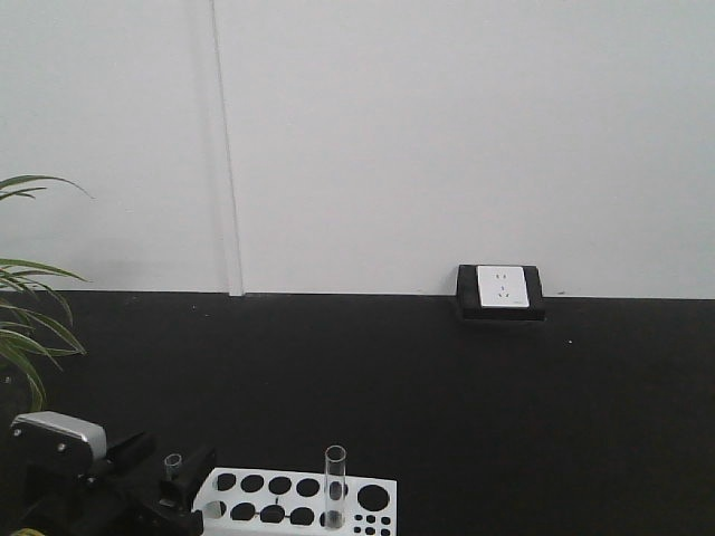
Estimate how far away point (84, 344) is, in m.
0.924
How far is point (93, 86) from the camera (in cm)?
93.8
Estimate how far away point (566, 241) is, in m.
1.038
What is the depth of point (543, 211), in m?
1.007
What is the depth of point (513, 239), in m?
1.030
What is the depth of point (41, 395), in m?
0.793
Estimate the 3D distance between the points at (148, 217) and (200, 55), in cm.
31.8
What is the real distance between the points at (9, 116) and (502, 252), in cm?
90.9
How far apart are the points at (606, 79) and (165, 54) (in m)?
0.730
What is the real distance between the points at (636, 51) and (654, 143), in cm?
16.0
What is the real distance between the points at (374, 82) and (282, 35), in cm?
16.8
